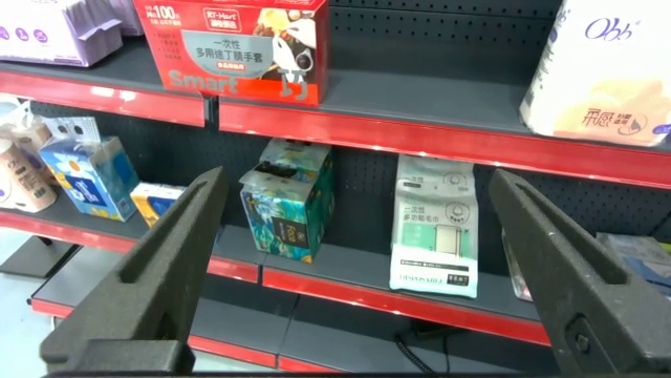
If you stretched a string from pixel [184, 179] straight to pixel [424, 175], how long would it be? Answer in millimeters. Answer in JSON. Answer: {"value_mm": 620}
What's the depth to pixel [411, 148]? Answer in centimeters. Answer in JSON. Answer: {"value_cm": 43.8}
